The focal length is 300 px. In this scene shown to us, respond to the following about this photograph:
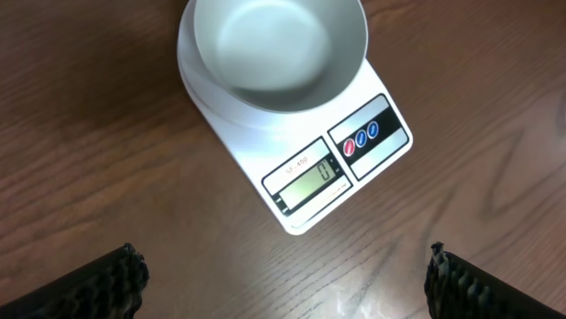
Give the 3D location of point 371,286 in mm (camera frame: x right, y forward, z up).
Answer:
(85, 285, -122)

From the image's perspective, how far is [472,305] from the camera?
0.248 ft

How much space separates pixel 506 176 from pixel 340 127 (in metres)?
0.201

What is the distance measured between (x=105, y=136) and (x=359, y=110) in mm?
223

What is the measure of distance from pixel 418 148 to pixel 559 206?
0.184 metres

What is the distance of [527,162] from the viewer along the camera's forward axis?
0.325 metres

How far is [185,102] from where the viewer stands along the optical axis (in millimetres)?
271

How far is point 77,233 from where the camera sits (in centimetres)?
24.8

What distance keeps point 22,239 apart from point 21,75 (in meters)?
0.133

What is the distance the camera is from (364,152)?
0.913 ft

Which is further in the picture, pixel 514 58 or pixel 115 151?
pixel 514 58

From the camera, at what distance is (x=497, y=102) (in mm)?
325

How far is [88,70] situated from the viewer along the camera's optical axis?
260 mm

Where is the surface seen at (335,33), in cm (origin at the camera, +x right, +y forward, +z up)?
(4.3, 24.1, 10.1)

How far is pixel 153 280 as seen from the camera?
255 millimetres

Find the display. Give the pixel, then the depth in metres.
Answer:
[308, 182], 0.266 metres

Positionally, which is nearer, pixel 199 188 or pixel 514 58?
pixel 199 188

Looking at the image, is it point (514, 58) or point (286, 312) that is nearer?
point (286, 312)
